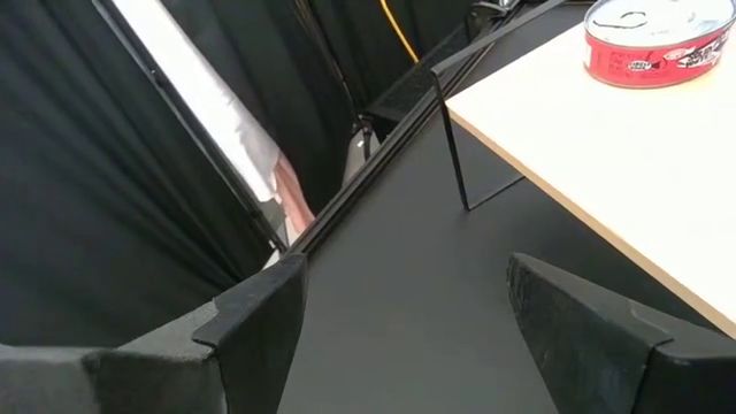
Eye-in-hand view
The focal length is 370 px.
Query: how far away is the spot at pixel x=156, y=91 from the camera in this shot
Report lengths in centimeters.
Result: 105.3 cm
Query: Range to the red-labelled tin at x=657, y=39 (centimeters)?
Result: 23.6 cm
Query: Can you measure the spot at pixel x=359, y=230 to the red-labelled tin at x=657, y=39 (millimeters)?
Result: 333 mm
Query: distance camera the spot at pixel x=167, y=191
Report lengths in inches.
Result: 45.0 in
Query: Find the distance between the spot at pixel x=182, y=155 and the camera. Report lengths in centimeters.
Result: 116.2 cm
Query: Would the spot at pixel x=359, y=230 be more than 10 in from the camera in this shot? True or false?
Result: True
